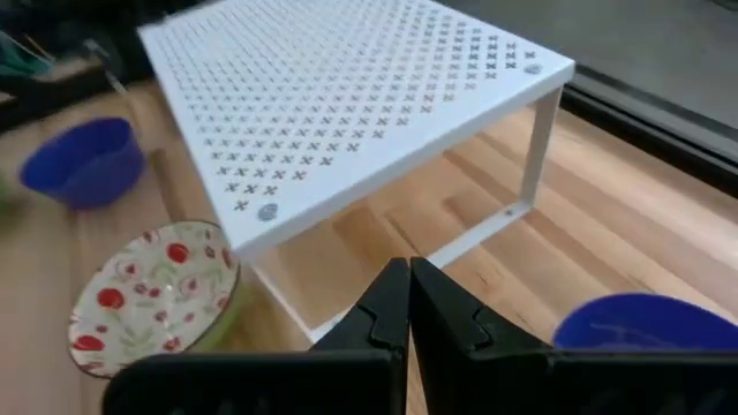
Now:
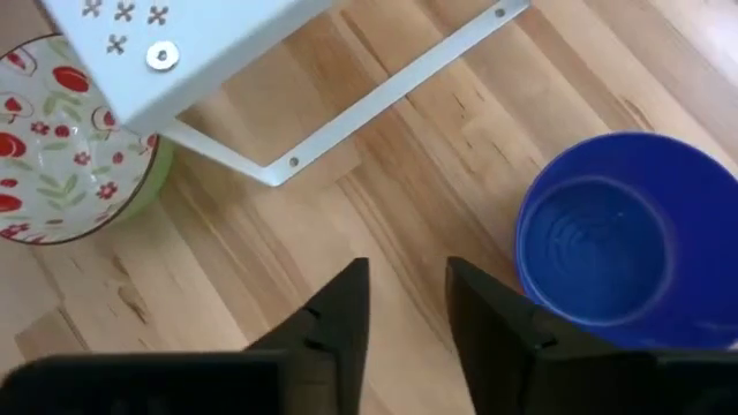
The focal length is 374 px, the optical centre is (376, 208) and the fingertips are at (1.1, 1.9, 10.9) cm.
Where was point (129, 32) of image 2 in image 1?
[250, 199]
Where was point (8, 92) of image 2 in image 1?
[132, 259]
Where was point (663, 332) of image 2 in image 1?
out of view
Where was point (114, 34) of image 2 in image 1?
[241, 200]
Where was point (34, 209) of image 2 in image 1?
[111, 352]
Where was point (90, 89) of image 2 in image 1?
[188, 260]
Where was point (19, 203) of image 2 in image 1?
[102, 346]
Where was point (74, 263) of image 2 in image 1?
out of view
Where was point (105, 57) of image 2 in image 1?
[232, 212]
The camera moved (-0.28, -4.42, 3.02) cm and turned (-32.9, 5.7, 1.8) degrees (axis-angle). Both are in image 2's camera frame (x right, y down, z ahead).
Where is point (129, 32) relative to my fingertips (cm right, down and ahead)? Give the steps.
In image 1: (250, 199)
Lens distortion: small
Without the rotation = (250, 199) rotated by (32.9, -5.7, -1.8) degrees = (170, -47)
Disparity in y = -47 - 32 = -79 px
Pixels from centre = -47 - 208 = -255 px
Depth = (focal length * move down - pixels from centre * move ahead) / disparity = (374 * (-4.42) - (-255) * 3.02) / (-79) = (-1653.08 - (-770.1)) / (-79) = -882.98 / (-79) = 11.2 cm
Right of the camera = (x - centre x) * depth / focal length = (129 - 376) * 11.2 / 374 = -7.4 cm
Down from the camera = (y - centre y) * depth / focal length = (32 - 208) * 11.2 / 374 = -5.3 cm
Offset = (right, down, depth) - fingertips = (-7.4, -5.3, 11.2) - (1.1, 1.9, 10.9) = (-8.5, -7.2, 0.3) cm
Would closing now pinch that exact spot? no
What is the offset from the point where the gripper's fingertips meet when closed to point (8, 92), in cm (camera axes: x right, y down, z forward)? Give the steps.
In image 1: (132, 259)
Lens distortion: small
Without the rotation = (132, 259) rotated by (32.9, -5.7, -1.8) degrees = (47, 38)
Disparity in y = 38 - 92 = -54 px
Pixels from centre = 38 - 208 = -170 px
Depth = (focal length * move down - pixels from centre * move ahead) / disparity = (374 * (-4.42) - (-170) * 3.02) / (-54) = (-1653.08 - (-513.4)) / (-54) = -1139.68 / (-54) = 21.1 cm
Right of the camera ~ -21.0 cm
Down from the camera ~ -6.6 cm
Offset = (right, down, depth) - fingertips = (-21.0, -6.6, 21.1) - (1.1, 1.9, 10.9) = (-22.1, -8.5, 10.2) cm
Would closing now pinch that exact spot? no
